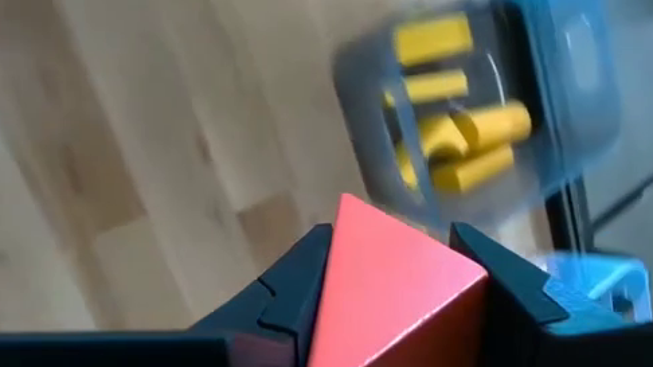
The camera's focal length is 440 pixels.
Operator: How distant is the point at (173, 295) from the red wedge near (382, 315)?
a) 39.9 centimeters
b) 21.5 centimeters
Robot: b) 21.5 centimeters
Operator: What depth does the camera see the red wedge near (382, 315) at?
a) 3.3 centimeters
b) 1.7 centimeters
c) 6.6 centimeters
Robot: c) 6.6 centimeters
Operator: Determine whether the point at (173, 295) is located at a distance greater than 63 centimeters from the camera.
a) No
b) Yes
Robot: a) No
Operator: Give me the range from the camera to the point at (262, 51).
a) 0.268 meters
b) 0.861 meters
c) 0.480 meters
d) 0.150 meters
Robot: a) 0.268 meters
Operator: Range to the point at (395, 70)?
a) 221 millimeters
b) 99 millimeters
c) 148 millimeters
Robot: a) 221 millimeters
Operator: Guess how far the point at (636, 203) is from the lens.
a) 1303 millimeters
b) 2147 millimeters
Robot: b) 2147 millimeters
